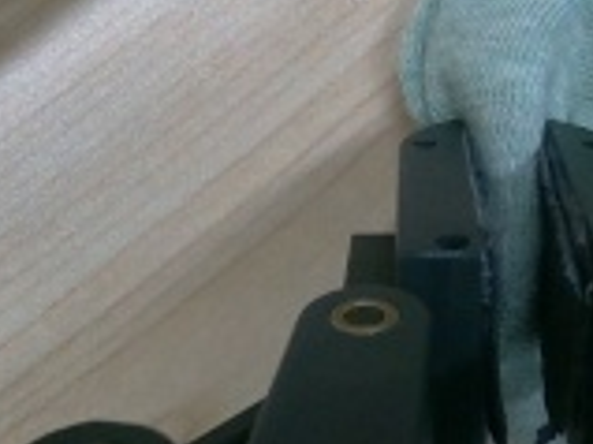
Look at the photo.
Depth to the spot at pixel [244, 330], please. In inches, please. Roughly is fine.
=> It's roughly 4 in from the lens.
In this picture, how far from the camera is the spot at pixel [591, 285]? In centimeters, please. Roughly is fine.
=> Somewhere near 7 cm.
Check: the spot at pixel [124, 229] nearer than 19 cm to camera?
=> Yep
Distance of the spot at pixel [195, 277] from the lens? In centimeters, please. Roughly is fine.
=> Estimated at 11 cm.
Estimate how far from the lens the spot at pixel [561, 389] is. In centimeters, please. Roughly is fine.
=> I'd say 8 cm.
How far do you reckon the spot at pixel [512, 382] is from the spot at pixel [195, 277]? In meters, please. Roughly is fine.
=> 0.04 m or so.
